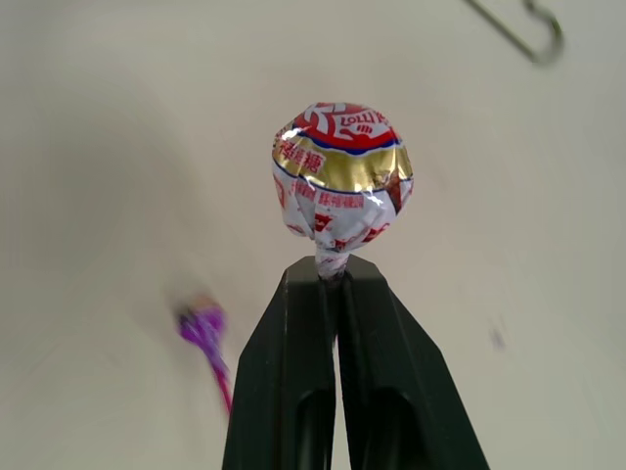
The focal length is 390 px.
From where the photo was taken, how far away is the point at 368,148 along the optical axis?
0.075 m

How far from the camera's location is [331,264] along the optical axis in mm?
81

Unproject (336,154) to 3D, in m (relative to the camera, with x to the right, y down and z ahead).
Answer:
(0.006, -0.015, 0.074)

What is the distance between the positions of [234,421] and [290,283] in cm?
3.0

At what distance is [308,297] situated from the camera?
76mm

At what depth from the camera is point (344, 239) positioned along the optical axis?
75 mm

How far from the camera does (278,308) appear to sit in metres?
0.075

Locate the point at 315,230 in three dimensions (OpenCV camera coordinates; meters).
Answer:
(0.002, -0.001, 0.076)

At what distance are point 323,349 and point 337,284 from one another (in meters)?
0.021

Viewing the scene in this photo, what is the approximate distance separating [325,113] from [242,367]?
0.052m

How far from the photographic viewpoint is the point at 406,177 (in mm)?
78

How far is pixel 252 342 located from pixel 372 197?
0.113 ft

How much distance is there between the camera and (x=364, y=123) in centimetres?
7.9

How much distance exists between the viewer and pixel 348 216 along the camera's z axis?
73mm

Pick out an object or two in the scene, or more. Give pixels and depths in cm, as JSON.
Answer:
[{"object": "pink lollipop", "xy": [341, 171], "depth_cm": 7.3}]
